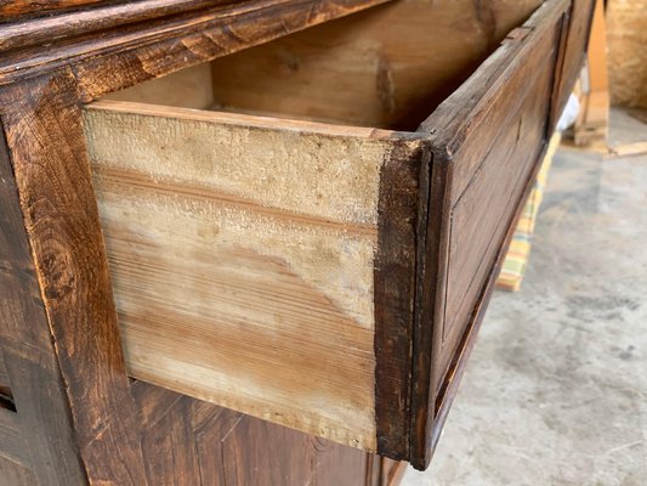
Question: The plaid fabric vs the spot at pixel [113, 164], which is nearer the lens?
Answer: spot at pixel [113, 164]

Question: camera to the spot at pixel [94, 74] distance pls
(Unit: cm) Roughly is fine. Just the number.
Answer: 81

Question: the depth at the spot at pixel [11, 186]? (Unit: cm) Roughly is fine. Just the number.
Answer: 79

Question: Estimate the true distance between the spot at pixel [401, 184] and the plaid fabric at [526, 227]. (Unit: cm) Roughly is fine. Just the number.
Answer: 138

